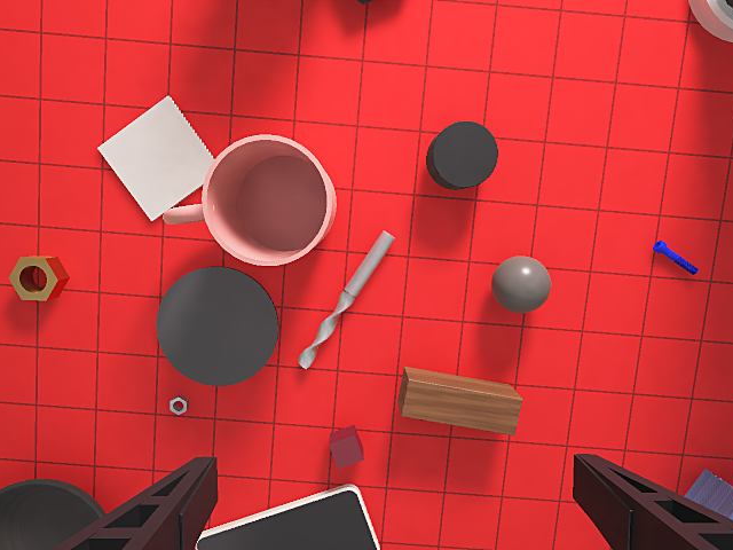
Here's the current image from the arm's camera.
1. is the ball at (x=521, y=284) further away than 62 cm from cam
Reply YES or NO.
NO
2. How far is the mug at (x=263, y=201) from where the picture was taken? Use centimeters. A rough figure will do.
The mug at (x=263, y=201) sits about 40 cm away.
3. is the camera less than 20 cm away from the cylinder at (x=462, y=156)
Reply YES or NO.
NO
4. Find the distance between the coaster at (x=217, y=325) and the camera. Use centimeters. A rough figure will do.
Approximately 41 cm.
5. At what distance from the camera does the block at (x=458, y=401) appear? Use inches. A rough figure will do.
It's about 15 in away.
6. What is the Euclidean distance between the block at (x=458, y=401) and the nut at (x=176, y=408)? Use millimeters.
222 mm or so.
